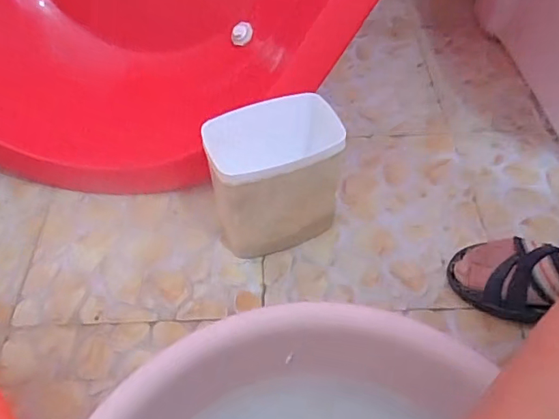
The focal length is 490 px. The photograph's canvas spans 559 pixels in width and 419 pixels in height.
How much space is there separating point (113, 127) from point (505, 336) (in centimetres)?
59.5

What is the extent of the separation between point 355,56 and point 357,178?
27.9 centimetres

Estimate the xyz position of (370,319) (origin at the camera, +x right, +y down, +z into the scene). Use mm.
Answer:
(77, 93, 409)

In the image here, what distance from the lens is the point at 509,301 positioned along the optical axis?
21.67 inches

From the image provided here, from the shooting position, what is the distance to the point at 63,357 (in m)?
0.55

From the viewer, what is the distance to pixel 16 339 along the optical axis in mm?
560

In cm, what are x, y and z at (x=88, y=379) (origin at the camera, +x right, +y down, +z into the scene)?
(-20.9, 18.6, 53.3)

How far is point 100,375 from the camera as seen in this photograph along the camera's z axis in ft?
1.76

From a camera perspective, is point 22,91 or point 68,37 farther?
point 68,37

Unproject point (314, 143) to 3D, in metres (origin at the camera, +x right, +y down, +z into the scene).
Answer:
(0.038, -0.071, 0.520)

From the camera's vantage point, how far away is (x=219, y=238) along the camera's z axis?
0.64 meters

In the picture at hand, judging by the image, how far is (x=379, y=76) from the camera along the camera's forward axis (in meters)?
0.83

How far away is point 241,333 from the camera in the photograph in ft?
1.32

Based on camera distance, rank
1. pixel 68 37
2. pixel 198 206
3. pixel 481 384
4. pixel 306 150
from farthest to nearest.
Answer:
1. pixel 68 37
2. pixel 198 206
3. pixel 306 150
4. pixel 481 384

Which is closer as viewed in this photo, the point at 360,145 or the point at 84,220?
the point at 84,220

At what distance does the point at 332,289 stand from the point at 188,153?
266 millimetres

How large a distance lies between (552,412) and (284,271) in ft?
1.28

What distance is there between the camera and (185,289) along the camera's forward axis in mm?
597

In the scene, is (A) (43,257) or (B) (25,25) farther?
(B) (25,25)

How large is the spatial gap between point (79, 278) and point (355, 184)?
15.09 inches

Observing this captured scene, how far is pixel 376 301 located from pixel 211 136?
0.28 m

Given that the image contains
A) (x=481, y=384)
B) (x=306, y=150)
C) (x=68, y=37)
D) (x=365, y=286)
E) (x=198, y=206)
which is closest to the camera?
(x=481, y=384)

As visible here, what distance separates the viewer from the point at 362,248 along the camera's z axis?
2.063 feet
